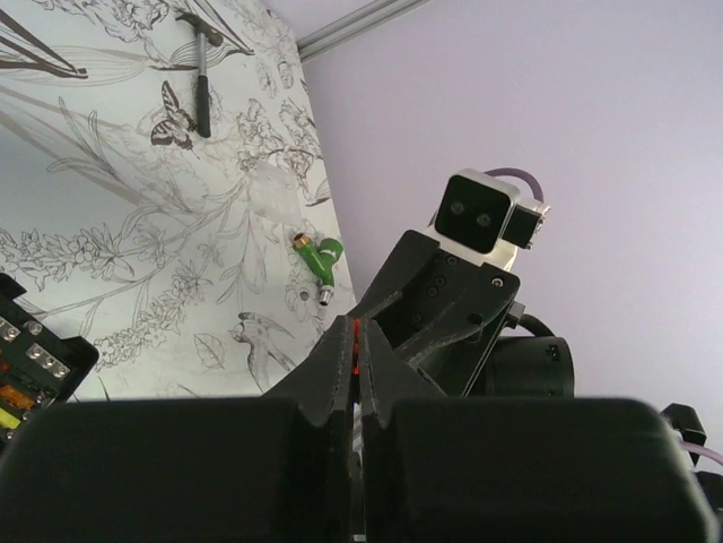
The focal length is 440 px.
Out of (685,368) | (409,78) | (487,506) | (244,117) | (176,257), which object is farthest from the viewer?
(409,78)

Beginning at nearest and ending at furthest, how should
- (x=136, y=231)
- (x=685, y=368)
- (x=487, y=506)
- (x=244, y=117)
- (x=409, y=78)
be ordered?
(x=487, y=506) → (x=136, y=231) → (x=244, y=117) → (x=685, y=368) → (x=409, y=78)

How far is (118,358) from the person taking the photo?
1.188 feet

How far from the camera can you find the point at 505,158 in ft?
2.508

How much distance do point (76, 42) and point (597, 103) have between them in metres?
0.721

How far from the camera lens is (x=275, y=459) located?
1.35 inches

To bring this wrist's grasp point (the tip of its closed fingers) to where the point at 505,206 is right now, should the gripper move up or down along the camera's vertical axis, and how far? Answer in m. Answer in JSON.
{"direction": "up", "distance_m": 0.056}

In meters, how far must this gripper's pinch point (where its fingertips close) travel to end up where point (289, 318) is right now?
0.459

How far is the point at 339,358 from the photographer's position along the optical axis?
104mm

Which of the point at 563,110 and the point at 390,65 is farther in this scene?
the point at 390,65

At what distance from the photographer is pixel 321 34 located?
2.794 ft

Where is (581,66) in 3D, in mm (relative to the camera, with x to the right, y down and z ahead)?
(361, -340, 721)

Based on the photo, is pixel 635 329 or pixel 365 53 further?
pixel 365 53

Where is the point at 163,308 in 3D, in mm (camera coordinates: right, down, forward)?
(-187, 33, 415)

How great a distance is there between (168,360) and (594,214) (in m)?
0.672

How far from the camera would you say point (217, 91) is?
0.573 meters

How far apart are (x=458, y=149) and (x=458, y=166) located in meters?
0.030

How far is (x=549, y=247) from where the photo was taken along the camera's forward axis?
29.51 inches

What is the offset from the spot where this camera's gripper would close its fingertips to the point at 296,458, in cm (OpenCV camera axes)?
(0.0, 0.1, -10.5)

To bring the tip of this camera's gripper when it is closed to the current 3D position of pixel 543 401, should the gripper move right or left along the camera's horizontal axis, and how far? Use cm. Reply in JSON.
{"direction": "right", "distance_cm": 2.1}

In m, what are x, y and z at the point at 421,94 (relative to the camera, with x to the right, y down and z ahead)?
(0.109, -0.325, 0.803)

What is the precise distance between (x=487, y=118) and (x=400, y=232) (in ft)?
0.820

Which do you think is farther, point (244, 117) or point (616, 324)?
point (616, 324)

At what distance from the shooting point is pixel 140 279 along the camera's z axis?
1.312 feet

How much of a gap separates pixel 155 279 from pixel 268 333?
17.1 cm

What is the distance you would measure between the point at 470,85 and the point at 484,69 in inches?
1.34

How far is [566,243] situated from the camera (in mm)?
742
